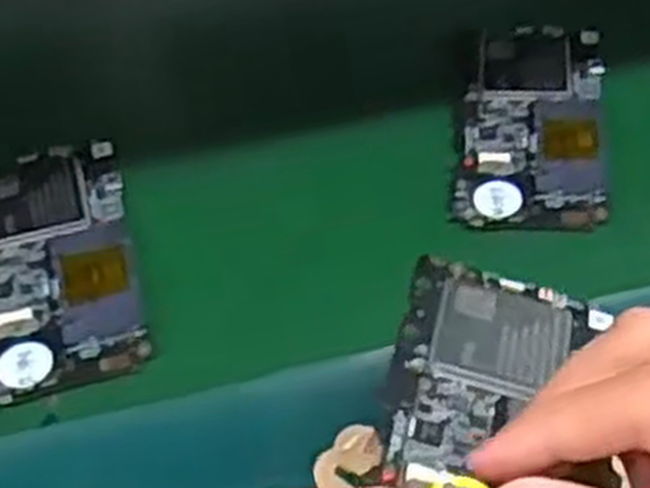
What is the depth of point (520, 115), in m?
0.493
